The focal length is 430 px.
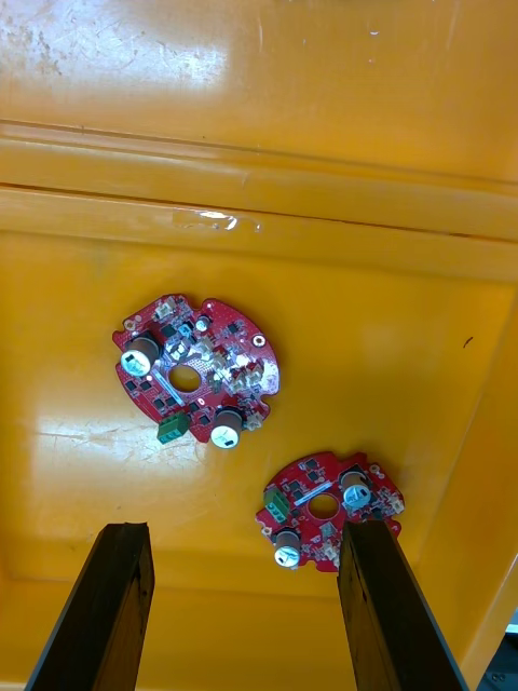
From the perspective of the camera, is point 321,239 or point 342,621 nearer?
point 321,239

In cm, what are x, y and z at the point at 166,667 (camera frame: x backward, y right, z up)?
(-27.5, -5.4, -21.8)

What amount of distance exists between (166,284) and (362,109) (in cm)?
12.6

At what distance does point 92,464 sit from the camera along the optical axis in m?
0.27

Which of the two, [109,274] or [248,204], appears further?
[109,274]

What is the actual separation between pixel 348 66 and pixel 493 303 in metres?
0.14

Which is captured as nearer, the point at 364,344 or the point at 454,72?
the point at 454,72

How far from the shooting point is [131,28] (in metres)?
0.18

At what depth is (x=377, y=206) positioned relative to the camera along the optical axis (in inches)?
5.78

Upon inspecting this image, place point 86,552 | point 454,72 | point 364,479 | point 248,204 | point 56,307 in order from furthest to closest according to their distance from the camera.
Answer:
point 86,552 → point 364,479 → point 56,307 → point 454,72 → point 248,204

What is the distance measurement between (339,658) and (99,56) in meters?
0.38

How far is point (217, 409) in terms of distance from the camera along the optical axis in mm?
243

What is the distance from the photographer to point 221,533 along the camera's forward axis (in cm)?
29.3

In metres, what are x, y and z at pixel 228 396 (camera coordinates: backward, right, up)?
(-0.238, -0.011, -0.035)

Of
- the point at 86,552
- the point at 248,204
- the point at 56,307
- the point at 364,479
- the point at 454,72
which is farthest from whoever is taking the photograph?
the point at 86,552

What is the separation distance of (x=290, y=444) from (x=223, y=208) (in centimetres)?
16.4

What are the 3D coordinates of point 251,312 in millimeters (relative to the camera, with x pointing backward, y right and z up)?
(-229, 2, 12)

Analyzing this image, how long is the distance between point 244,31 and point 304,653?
36.9 cm

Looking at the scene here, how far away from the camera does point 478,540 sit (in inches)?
9.42

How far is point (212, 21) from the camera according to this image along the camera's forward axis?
0.18m

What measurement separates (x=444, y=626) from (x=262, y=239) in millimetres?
278

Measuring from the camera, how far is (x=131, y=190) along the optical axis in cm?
14.6

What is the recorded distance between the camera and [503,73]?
186mm
